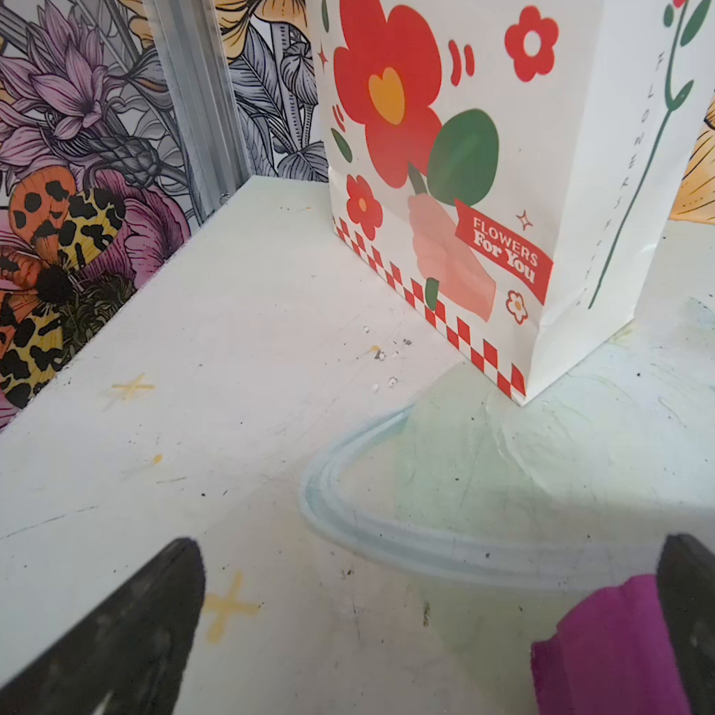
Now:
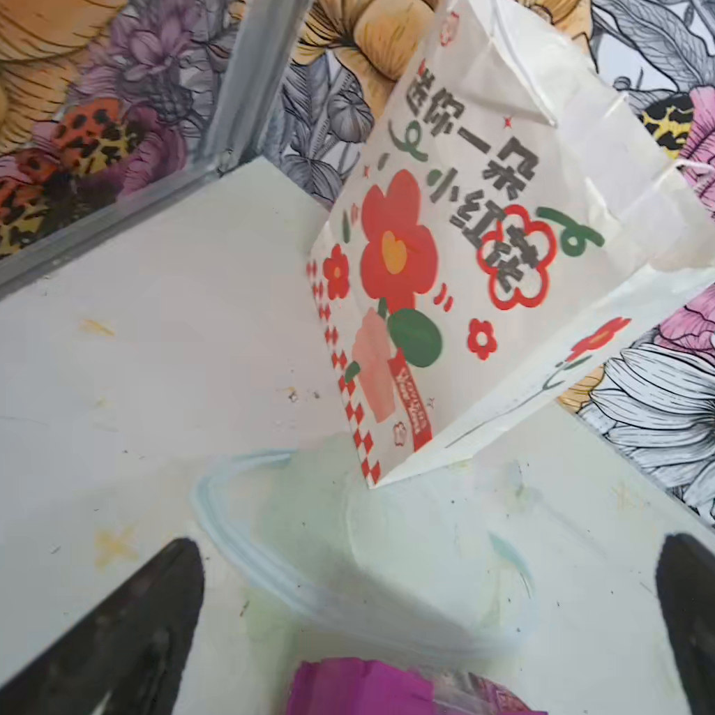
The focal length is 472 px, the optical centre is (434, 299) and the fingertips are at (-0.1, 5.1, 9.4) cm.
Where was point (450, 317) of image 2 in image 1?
[481, 72]
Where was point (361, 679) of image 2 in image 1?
[626, 613]
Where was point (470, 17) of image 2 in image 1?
out of view
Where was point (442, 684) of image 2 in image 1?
out of view
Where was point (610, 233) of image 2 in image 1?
out of view
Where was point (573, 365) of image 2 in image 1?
[690, 24]
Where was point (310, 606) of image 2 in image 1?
[514, 573]
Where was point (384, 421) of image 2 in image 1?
[493, 310]
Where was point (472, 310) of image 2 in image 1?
[499, 21]
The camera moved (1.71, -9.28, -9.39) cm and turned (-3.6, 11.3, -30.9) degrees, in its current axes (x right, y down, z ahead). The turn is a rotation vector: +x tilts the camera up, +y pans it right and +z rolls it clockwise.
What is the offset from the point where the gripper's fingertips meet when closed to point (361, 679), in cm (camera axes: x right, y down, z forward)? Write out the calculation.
Same point in image 1: (626, 613)
Lens distortion: small, but non-square pixels can throw off triangulation
Estimated depth ~ 22.9 cm
Right of the camera ~ -3.5 cm
Down from the camera ~ 17.3 cm
Offset = (right, down, depth) - fingertips = (-3.5, 17.3, 22.9) - (-0.1, 5.1, 9.4) = (-3.4, 12.2, 13.5) cm
Is that point where the fingertips would close? no
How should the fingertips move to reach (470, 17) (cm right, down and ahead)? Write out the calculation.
Same point in image 1: out of view, so can't triangulate
Estimated depth ~ 26.0 cm
Right of the camera ~ 2.0 cm
Down from the camera ~ -14.5 cm
Offset = (right, down, depth) - fingertips = (2.0, -14.5, 26.0) - (-0.1, 5.1, 9.4) = (2.1, -19.6, 16.6) cm
Is that point where the fingertips would close? no
